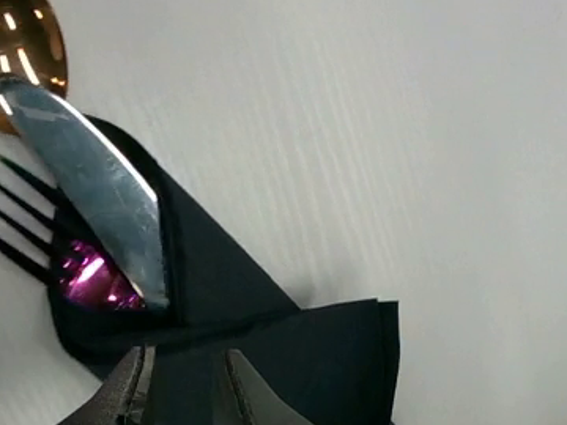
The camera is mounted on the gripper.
Which half of the photo should I crop off to keep the shiny blade, left or right?
right
Suppose a robot must pull the shiny blade, not push it, so it ends up further off-centre in the image. Which side of the shiny blade should the gripper hold, left or right?
left
